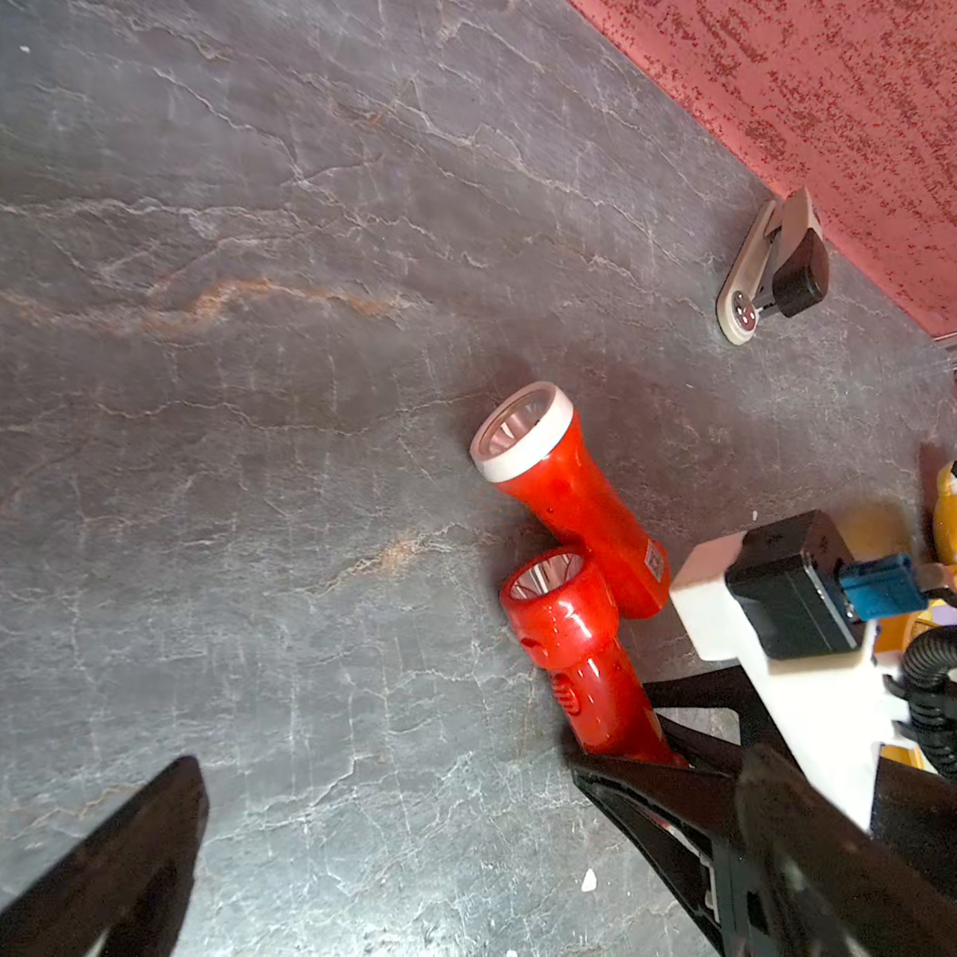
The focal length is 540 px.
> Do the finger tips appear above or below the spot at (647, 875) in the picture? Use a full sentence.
In the picture, the finger tips are above the spot at (647, 875).
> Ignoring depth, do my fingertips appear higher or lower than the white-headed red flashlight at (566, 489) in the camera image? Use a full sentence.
In the camera image, the fingertips appear lower than the white-headed red flashlight at (566, 489).
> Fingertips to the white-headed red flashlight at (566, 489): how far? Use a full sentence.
Distance from the claw tips to the white-headed red flashlight at (566, 489) is estimated at 5.7 inches.
